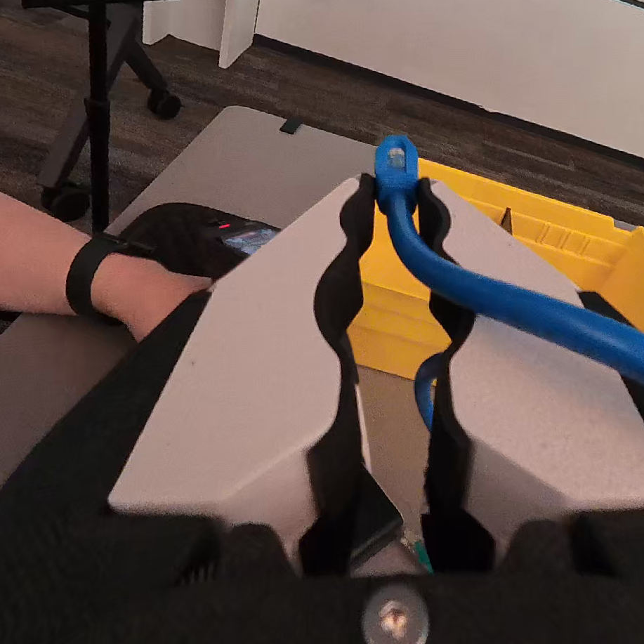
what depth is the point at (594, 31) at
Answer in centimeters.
240.0 cm
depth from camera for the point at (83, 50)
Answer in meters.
2.357 m
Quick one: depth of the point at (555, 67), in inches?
100.5 in
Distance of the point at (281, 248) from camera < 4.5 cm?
no
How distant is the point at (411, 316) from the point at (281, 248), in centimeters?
31.9 cm
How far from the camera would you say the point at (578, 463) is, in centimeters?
6.8 cm
